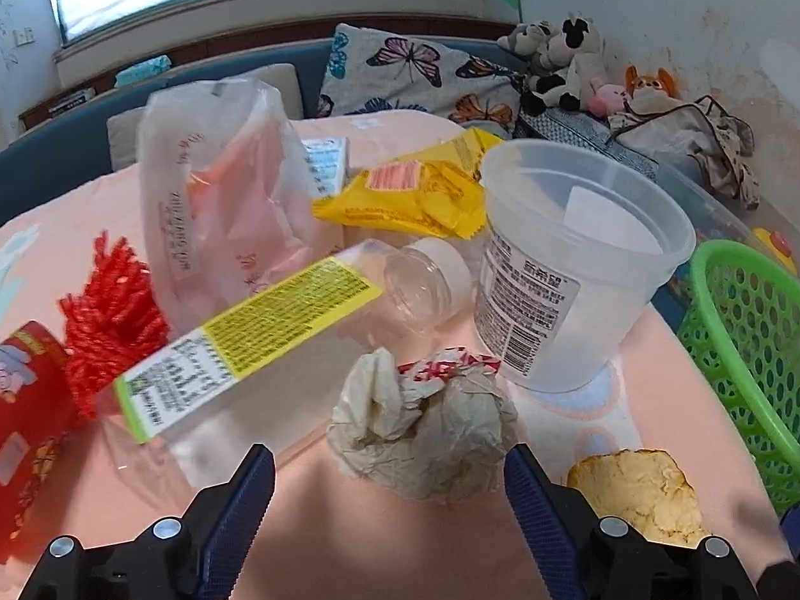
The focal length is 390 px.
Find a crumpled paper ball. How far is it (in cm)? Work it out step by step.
Position in the image: (425, 432)
Endpoints: (329, 424), (517, 424)
Span in the image = 517 - 329 = 188 px
True span ≈ 6.4 cm
Depth = focal length · true span / span in the image = 390 · 6.4 / 188 = 13.3 cm
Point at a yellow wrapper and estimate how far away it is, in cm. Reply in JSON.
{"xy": [413, 195], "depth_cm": 19.6}
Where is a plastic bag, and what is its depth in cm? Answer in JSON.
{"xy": [221, 195], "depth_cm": 15.1}
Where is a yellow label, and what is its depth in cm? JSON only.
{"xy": [259, 335], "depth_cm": 12.7}
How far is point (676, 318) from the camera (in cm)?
62.2
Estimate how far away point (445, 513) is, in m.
0.141
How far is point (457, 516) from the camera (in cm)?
14.0
